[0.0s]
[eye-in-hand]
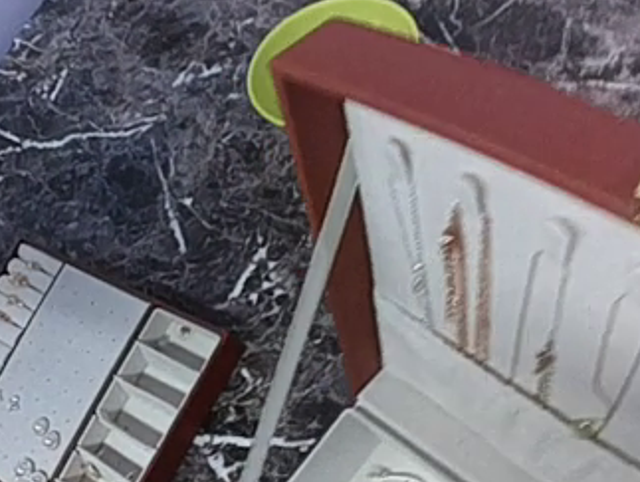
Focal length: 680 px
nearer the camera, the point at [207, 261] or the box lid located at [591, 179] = The box lid located at [591, 179]
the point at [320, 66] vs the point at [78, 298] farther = The point at [78, 298]
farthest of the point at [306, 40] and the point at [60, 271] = The point at [60, 271]
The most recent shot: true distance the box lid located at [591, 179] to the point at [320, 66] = 74 millimeters
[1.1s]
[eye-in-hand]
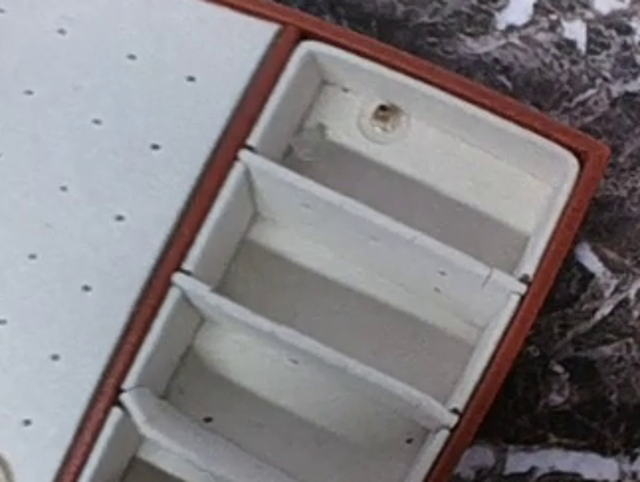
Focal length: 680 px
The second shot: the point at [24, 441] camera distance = 117 millimeters
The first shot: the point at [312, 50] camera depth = 173 millimeters
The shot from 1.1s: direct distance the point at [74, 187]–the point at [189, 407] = 50 millimeters
